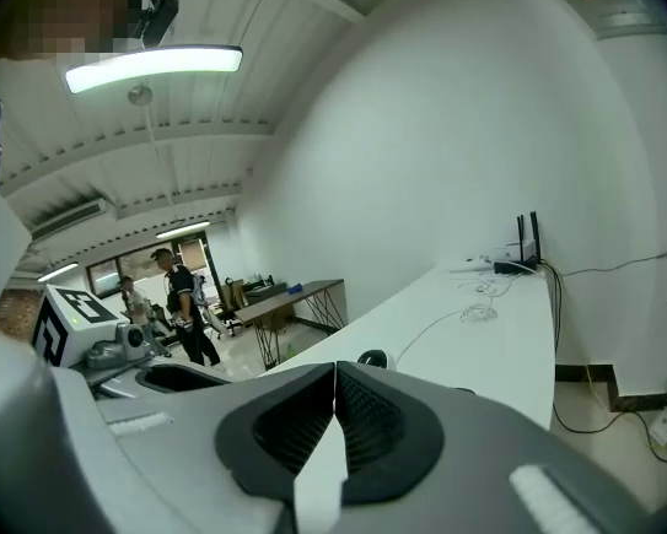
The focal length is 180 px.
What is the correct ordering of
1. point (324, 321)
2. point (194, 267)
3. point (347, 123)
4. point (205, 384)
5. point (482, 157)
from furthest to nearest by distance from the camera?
point (194, 267) → point (324, 321) → point (347, 123) → point (482, 157) → point (205, 384)

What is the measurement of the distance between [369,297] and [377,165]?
1061 mm

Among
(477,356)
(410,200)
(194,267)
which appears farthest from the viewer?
(194,267)

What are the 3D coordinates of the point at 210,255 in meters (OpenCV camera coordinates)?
(-2.918, -0.273, 3.975)

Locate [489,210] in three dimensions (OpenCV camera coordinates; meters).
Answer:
(0.786, -0.292, 0.751)

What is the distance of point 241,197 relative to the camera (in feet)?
11.439

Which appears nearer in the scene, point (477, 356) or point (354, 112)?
point (477, 356)

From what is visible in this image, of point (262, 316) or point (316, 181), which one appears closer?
point (262, 316)

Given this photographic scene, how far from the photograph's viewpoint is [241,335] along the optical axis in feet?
10.054

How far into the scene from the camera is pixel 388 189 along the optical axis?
1171mm

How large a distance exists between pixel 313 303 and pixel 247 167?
101.72 inches

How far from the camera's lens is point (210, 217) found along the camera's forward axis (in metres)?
3.966

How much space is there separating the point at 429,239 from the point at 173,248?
5.004m

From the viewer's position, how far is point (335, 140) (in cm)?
136.1

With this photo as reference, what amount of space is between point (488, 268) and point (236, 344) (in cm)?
330.3

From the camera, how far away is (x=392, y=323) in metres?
0.577

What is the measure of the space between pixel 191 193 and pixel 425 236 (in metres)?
3.809

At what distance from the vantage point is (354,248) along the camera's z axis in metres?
1.572

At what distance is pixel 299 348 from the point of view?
6.904 ft

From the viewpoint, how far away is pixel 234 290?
3.906m

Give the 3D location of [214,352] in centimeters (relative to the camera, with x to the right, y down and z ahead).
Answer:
(-167.7, 119.4, 221.2)

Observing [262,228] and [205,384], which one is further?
[262,228]

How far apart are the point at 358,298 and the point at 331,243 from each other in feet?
1.927
